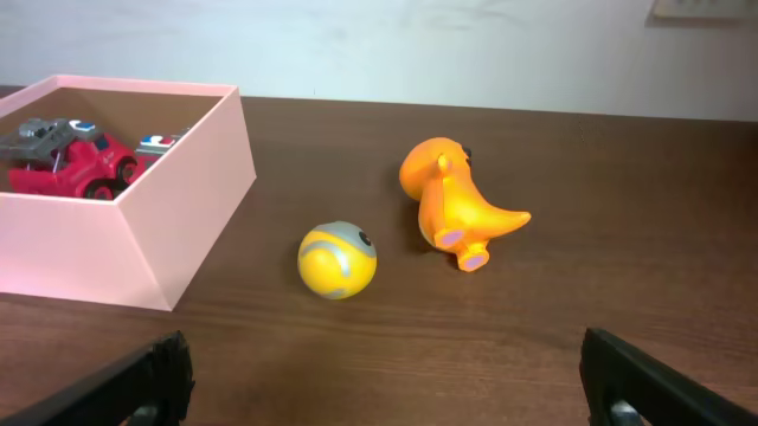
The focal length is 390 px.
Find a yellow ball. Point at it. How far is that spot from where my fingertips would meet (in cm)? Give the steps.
Where the fingertips would meet: at (374, 352), depth ≈ 9.5 cm
Yellow ball: at (338, 252), depth ≈ 26.2 cm
Forward = object depth - fingertip depth = 26.2 - 9.5 = 16.7 cm
Right of the fingertips ≈ -2.5 cm
Down from the fingertips ≈ -0.7 cm
Total distance = sqrt(forward^2 + right^2 + down^2) = sqrt(16.7^2 + (-2.5)^2 + (-0.7)^2) = 16.9 cm
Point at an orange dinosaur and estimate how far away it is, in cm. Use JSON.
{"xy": [462, 220], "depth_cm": 29.1}
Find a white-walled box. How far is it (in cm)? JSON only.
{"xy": [114, 252], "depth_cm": 24.7}
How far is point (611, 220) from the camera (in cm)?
38.1
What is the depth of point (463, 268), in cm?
31.7
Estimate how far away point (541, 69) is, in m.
0.55
